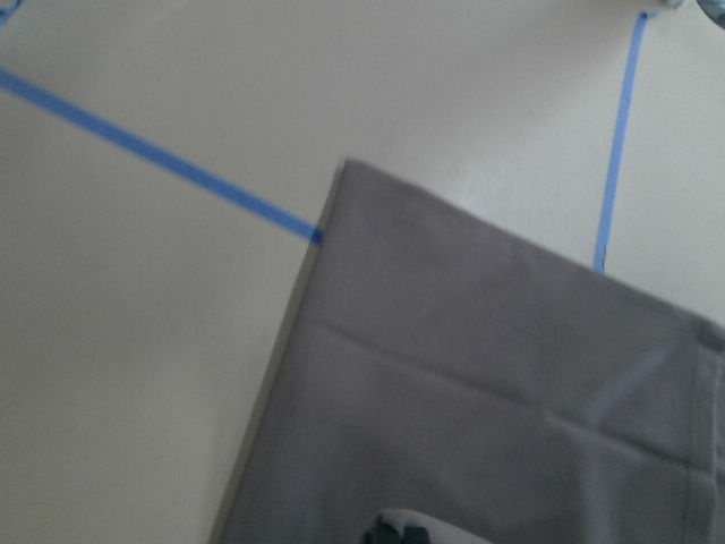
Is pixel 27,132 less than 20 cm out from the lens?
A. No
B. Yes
A
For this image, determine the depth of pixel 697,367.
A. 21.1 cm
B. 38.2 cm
B
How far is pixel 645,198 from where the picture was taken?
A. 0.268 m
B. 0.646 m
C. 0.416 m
C
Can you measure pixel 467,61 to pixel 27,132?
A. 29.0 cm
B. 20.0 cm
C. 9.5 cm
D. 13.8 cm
A
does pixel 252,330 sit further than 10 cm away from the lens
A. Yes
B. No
A
